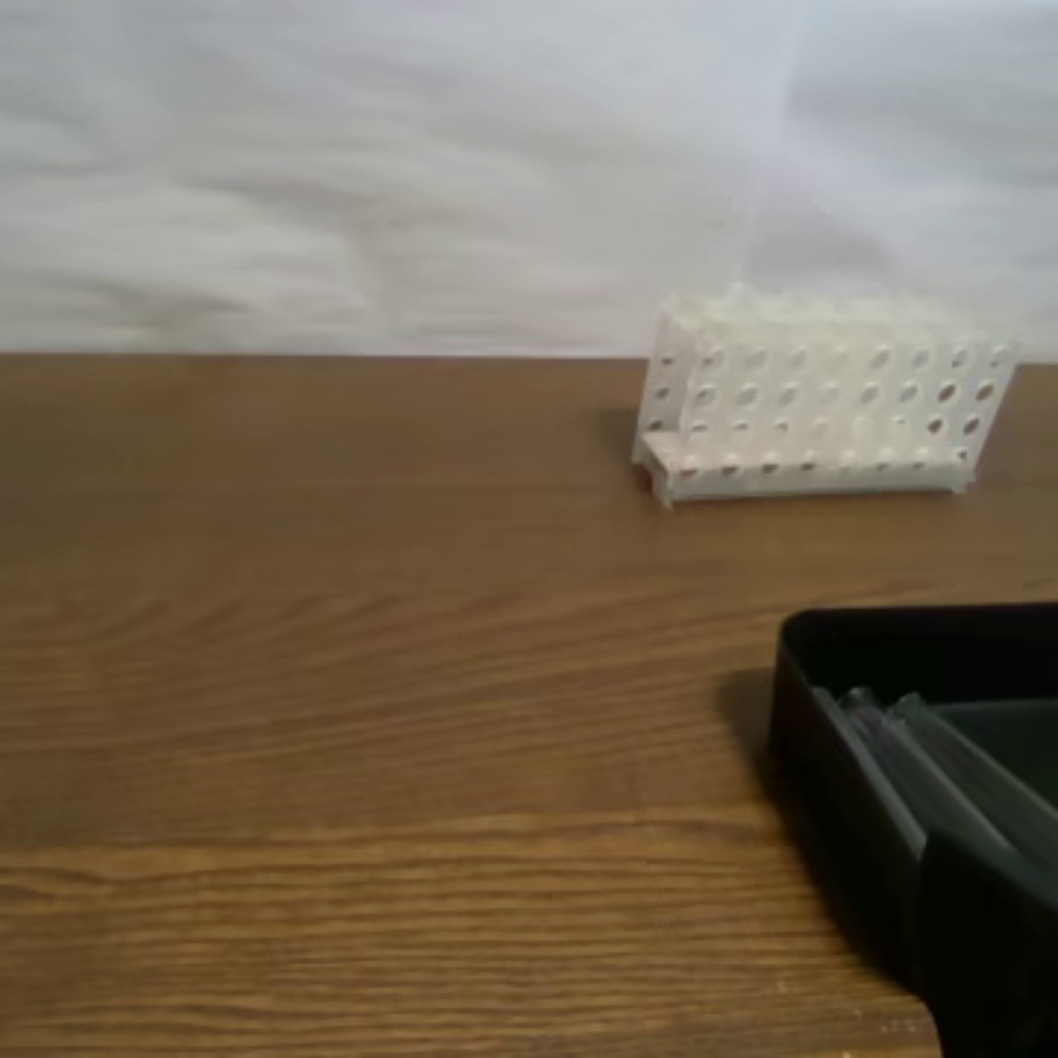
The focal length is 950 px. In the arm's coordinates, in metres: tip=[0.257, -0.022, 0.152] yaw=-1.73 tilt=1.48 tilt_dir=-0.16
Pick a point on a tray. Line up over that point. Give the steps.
Tray: at (830, 721)
Where the gripper would land: below the image
Gap right in the image ≈ 0.123 m
Gap up in the image ≈ 0.157 m
Image right, in the arm's axes = (cos(yaw), sin(yaw)) = (cos(-1.73), sin(-1.73)) = (-0.159, -0.987)
Image up, in the arm's axes = (-sin(yaw), cos(yaw)) = (0.987, -0.159)
Move = gap right × image right + gap up × image up = 0.123 × (-0.159, -0.987) + 0.157 × (0.987, -0.159) = (0.135, -0.146) m
New position = tip + move = (0.257, -0.022) + (0.135, -0.146) = (0.392, -0.168) m
Distance to move = √(0.135² + (-0.146)²) = 0.199 m
Already lined up (within 0.02 m)? 0.199 ≥ 0.02, so no
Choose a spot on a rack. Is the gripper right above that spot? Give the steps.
Rack: at (824, 398)
Where the gripper would land: below the image
Gap right in the image ≈ 0.180 m
Gap up in the image ≈ 0.365 m
Image right, in the arm's axes = (cos(yaw), sin(yaw)) = (cos(-1.73), sin(-1.73)) = (-0.159, -0.987)
Image up, in the arm's axes = (-sin(yaw), cos(yaw)) = (0.987, -0.159)
Move = gap right × image right + gap up × image up = 0.180 × (-0.159, -0.987) + 0.365 × (0.987, -0.159) = (0.332, -0.236) m
New position = tip + move = (0.257, -0.022) + (0.332, -0.236) = (0.589, -0.258) m
Distance to move = √(0.332² + (-0.236)²) = 0.407 m
Lined up (within 0.02 m)? 0.407 ≥ 0.02, so no
